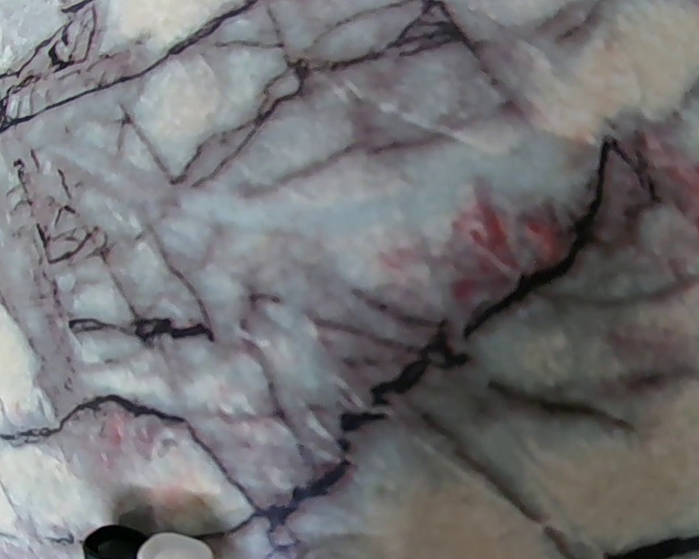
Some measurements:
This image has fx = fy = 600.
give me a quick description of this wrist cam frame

A close view of a pale, marble-look surface with dark veins and reddish patches, with two rounded tips, one black and one white, poking in at the bottom edge.

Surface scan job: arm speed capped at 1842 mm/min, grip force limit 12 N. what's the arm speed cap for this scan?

1842 mm/min

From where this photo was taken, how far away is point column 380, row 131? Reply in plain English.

About 9.6 cm from the camera.

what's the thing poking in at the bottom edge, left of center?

Looks like the gripper's fingertips

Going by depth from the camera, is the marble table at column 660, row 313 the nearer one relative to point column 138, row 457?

yep

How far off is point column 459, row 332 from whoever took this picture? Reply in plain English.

Its depth is about 9.3 cm.

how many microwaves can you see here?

None

